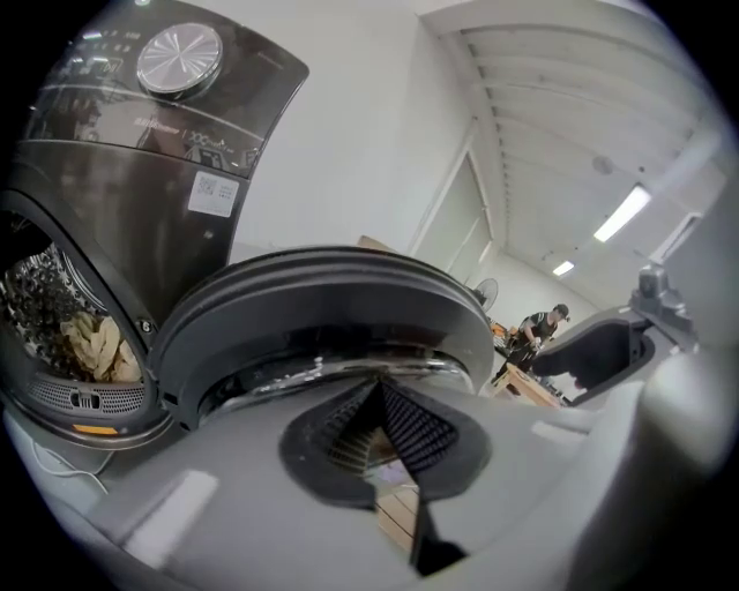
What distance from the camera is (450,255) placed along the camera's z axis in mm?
2383

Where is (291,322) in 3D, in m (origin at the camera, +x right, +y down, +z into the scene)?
(-0.051, 0.017, 0.104)

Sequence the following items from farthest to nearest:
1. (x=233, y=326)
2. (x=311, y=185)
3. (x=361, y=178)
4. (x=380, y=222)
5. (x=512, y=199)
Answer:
1. (x=512, y=199)
2. (x=380, y=222)
3. (x=361, y=178)
4. (x=311, y=185)
5. (x=233, y=326)

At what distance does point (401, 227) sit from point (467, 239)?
176.8 centimetres

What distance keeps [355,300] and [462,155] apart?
200.5 cm

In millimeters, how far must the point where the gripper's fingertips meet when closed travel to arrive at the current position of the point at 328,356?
39

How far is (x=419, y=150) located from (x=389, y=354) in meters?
1.469

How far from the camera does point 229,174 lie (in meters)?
0.104

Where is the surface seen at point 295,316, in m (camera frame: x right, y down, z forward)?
(-0.048, 0.013, 0.103)

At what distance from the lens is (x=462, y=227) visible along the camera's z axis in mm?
2230

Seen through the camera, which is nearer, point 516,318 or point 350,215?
point 350,215

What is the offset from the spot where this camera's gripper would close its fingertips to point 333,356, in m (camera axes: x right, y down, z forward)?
(-0.034, -0.013, 0.001)

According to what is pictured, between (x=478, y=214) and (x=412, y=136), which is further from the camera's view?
(x=478, y=214)

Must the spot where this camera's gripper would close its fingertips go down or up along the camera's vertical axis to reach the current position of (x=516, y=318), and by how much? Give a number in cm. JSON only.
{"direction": "down", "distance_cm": 44.9}

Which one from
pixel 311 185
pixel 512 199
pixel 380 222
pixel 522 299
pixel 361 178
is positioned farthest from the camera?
pixel 522 299

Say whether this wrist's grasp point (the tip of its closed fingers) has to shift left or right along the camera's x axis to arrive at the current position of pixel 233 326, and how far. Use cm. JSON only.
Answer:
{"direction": "left", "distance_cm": 9.9}

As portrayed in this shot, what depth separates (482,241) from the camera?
3.116 meters

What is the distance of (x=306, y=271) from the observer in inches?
4.10

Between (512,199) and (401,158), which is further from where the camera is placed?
(512,199)

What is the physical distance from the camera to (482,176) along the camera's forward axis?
1915 mm

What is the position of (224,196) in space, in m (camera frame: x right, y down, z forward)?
(-0.128, -0.086, 0.112)

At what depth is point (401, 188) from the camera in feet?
3.710

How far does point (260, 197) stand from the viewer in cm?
63.7

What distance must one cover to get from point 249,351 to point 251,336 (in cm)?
1.2

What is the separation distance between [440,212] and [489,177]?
4.028ft

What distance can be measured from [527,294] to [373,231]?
4.034m

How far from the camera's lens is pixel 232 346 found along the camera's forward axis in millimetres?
98
